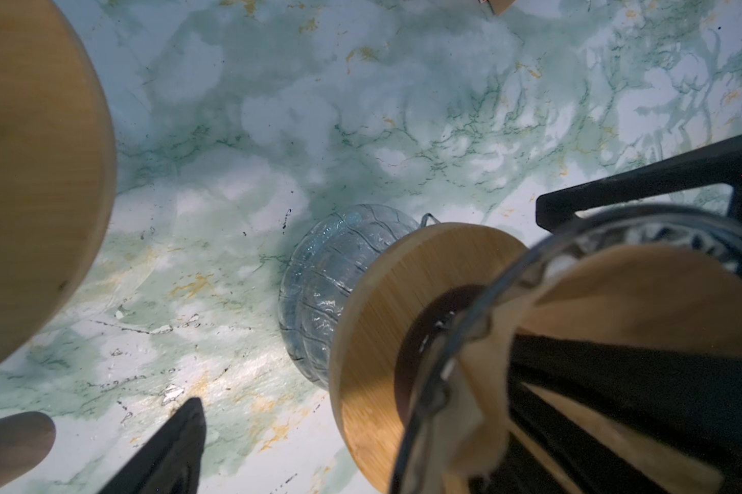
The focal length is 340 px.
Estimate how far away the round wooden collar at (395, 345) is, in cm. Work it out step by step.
Real size ≈ 7.9 cm
Edges: (342, 437), (465, 224)
Apparent size = √((465 − 342)² + (437 − 224)²) = 246 px
Depth = focal length × real size ÷ apparent size = 340 × 7.9 ÷ 246 = 10.9 cm
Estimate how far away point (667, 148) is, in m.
0.330
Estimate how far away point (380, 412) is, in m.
0.116
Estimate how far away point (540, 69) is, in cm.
26.7
